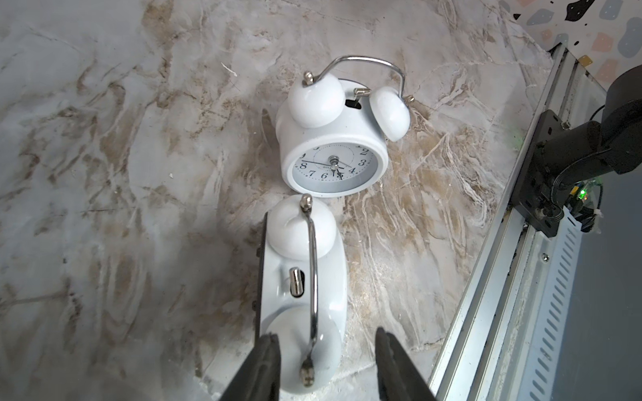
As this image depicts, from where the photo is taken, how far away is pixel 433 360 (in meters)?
0.237

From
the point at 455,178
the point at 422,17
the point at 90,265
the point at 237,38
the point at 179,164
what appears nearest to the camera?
the point at 90,265

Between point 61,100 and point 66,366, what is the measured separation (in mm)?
166

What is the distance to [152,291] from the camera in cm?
18.5

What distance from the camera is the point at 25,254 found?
16.9 cm

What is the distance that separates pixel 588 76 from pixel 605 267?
375mm

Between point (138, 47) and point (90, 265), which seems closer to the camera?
point (90, 265)

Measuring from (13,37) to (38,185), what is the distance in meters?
0.110

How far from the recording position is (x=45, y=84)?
0.198m

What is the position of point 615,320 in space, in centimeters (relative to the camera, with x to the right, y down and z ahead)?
(37.3, 14.1, 32.9)

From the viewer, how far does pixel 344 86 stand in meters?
0.173

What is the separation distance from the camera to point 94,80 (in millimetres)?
210

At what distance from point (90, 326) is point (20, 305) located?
0.038 metres

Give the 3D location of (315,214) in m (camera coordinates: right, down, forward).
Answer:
(-0.003, 0.006, 0.130)

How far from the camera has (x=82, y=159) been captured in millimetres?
193

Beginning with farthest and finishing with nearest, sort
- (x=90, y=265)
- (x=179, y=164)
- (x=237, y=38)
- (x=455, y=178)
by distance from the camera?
1. (x=455, y=178)
2. (x=237, y=38)
3. (x=179, y=164)
4. (x=90, y=265)

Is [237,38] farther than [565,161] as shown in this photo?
No

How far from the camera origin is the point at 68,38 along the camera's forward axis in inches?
8.35

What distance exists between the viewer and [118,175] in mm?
197

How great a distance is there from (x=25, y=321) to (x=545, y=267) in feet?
1.520

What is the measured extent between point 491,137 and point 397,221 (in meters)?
0.205

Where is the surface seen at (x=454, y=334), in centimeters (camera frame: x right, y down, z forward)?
(12.7, 11.8, 25.2)

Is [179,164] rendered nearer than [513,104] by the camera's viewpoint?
Yes
